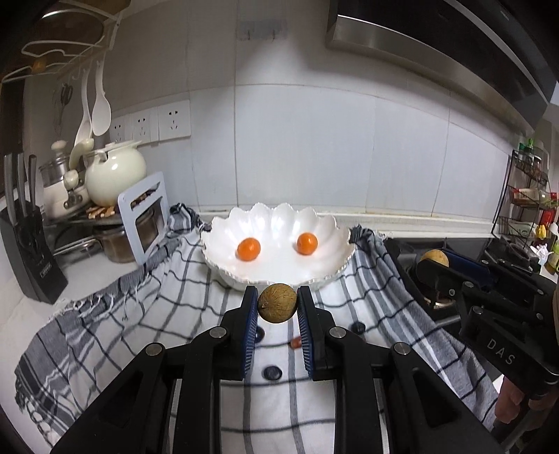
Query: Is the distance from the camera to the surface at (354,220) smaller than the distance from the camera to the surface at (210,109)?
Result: nope
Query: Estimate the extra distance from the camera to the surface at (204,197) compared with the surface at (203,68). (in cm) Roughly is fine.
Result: 17 centimeters
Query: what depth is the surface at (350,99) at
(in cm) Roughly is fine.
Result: 40 centimeters
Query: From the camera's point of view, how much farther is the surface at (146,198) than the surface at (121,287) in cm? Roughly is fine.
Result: 8 centimeters
